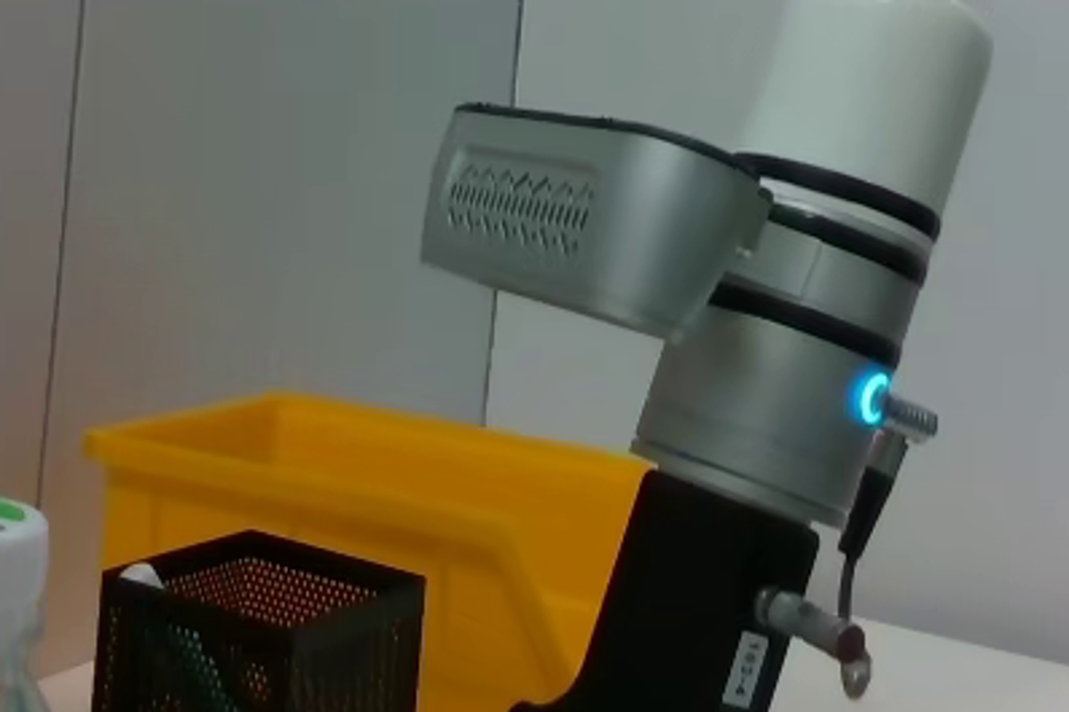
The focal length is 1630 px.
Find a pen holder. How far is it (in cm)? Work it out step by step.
Position in the image: (264, 664)
Edge pixels: (98, 655), (417, 655)
Size in the image = 417 - 98 = 319 px
Actual size ~ 9.6 cm
Depth = focal length * actual size / size in the image = 1630 * 9.6 / 319 = 49.1 cm
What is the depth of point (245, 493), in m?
0.598
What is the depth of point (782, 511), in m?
0.430
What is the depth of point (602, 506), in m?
0.667
